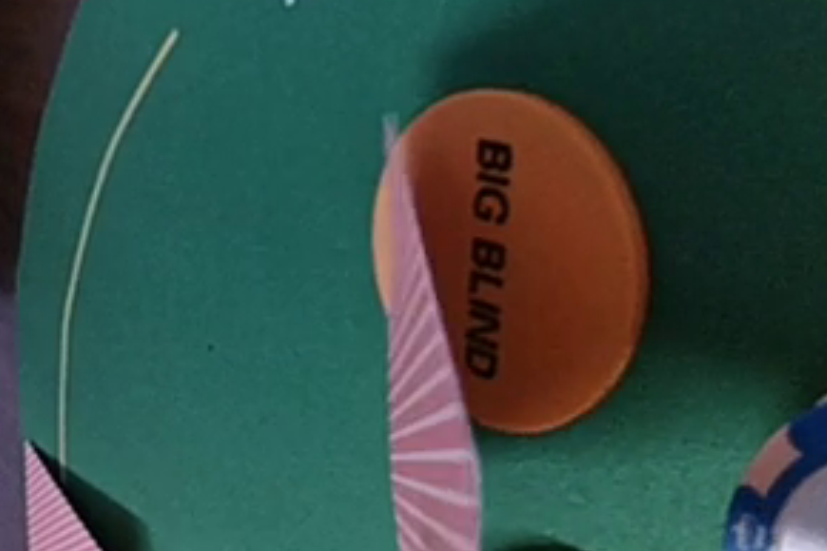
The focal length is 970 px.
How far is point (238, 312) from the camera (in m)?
0.190
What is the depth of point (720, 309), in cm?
11.2
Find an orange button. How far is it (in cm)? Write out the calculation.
Location: (537, 252)
Edges: (471, 92), (591, 410)
Apparent span = sqrt((591 - 471)^2 + (410 - 92)^2) = 340 px
Actual span ≈ 4.6 cm
Depth = focal length * actual span / apparent span = 970 * 4.6 / 340 = 13.1 cm
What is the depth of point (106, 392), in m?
0.243
